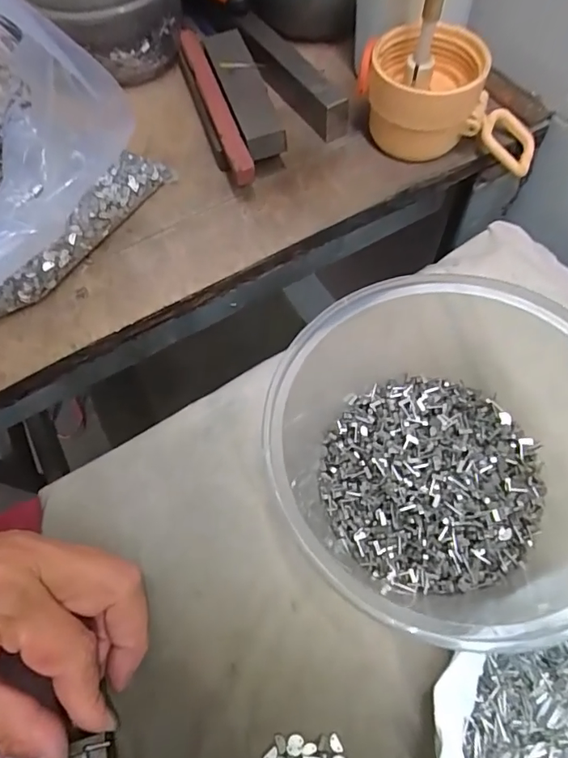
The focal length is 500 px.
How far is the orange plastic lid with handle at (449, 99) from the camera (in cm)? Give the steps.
Endpoints: (369, 132), (531, 132)
Real size ≈ 9.5 cm
Size in the image = 531 - 369 = 162 px
Distance from the camera = focal length * real size / size in the image = 500 * 9.5 / 162 = 29.3 cm
